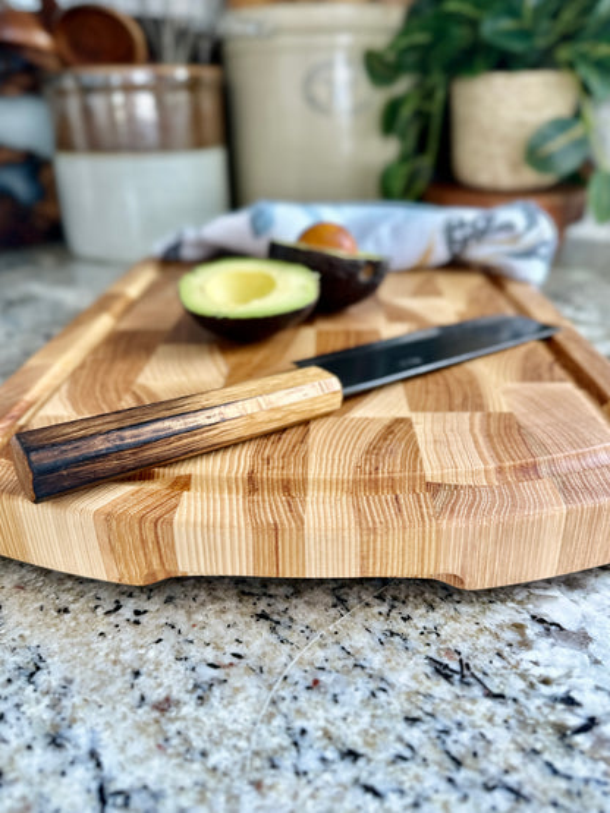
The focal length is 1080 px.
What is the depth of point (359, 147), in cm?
103.0
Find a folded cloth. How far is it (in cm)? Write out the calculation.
Location: (389, 233)
Edge pixels: (163, 242), (556, 239)
Size in pixels = √((556 − 163)² + (242 − 239)²) = 393 px
True size ≈ 31.2 cm
Depth = focal length × true size / size in pixels = 1080 × 31.2 / 393 = 85.7 cm
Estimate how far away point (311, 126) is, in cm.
101.7
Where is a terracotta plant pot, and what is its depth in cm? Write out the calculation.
Location: (505, 125)
Edge pixels: (461, 182), (547, 71)
Size in pixels = √((547 − 461)² + (182 − 71)²) = 140 px
True size ≈ 12.8 cm
Depth = focal length × true size / size in pixels = 1080 × 12.8 / 140 = 98.7 cm
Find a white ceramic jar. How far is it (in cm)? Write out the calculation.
Location: (138, 156)
Edge pixels: (98, 258), (170, 66)
Size in pixels = √((170 − 98)² + (258 − 66)²) = 205 px
True size ≈ 18.6 cm
Depth = focal length × true size / size in pixels = 1080 × 18.6 / 205 = 98.0 cm
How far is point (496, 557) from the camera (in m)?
0.540
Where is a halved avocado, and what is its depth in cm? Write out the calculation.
Location: (248, 296)
Edge pixels: (179, 296), (318, 295)
Size in pixels = √((318 − 179)² + (296 − 295)²) = 139 px
True size ≈ 8.8 cm
Depth = focal length × true size / size in pixels = 1080 × 8.8 / 139 = 68.4 cm
